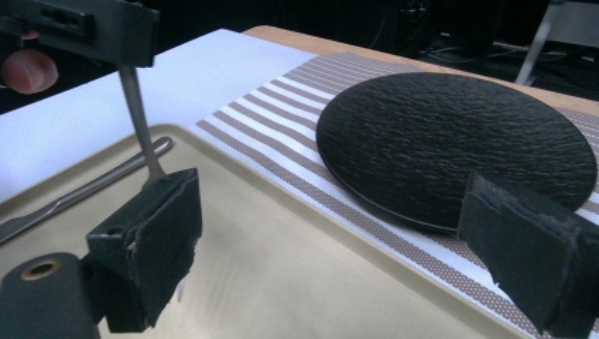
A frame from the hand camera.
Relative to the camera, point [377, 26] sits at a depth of 1422 mm.
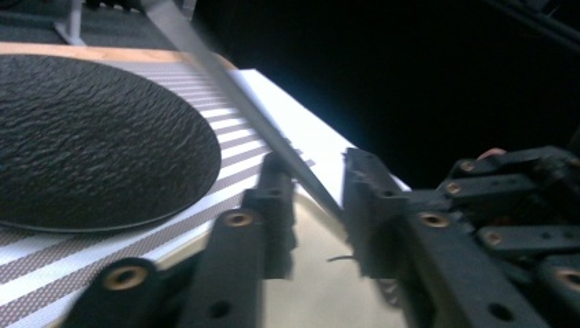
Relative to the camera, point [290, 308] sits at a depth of 218 mm.
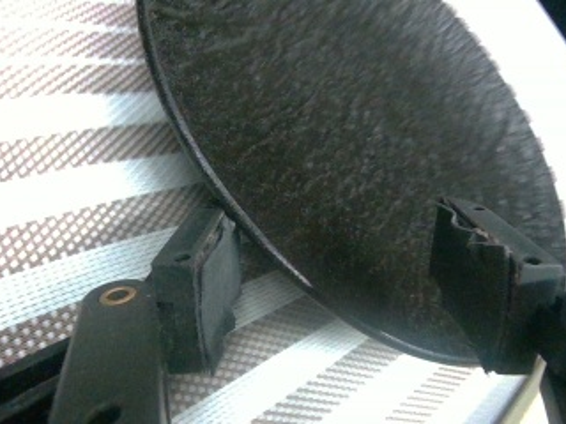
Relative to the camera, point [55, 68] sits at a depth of 112 mm.
